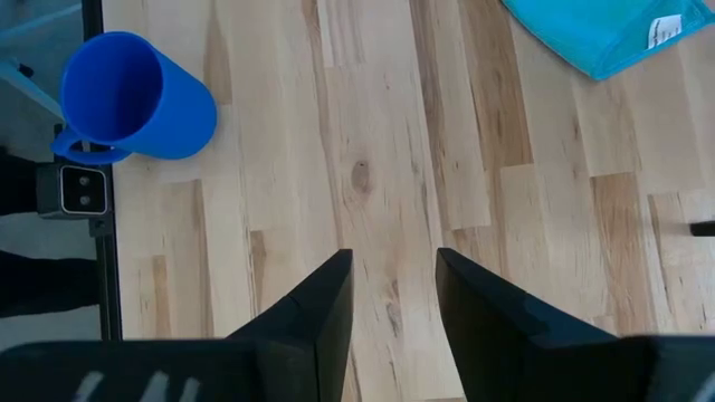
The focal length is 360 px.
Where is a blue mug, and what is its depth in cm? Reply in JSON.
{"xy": [140, 94], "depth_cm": 33.4}
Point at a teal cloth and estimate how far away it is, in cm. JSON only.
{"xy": [603, 35], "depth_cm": 31.0}
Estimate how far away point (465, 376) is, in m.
0.083
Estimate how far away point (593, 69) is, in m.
0.309
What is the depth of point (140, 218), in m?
0.356
